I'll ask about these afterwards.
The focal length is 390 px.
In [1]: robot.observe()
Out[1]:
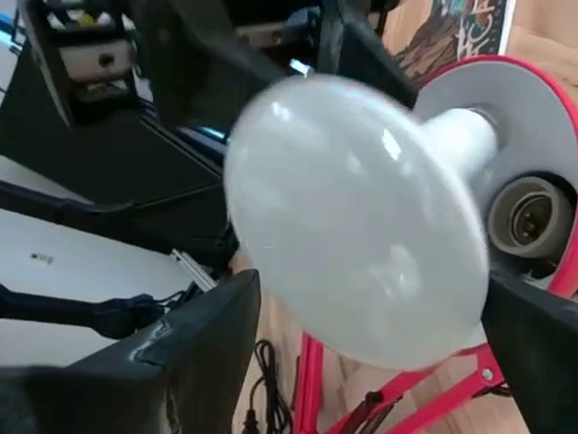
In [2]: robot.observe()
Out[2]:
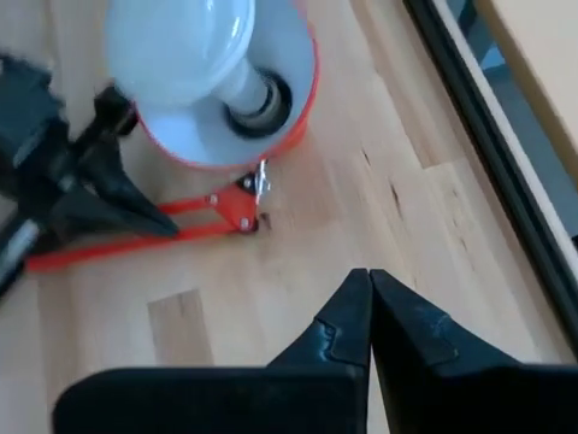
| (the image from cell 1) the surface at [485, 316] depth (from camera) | 9.5 cm |
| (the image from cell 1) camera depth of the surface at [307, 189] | 9.8 cm |
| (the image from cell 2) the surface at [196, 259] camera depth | 34.4 cm |
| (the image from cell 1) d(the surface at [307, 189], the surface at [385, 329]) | 4.4 cm |
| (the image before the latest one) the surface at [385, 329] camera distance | 10.4 cm |
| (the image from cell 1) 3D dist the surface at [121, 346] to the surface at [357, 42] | 16.0 cm |
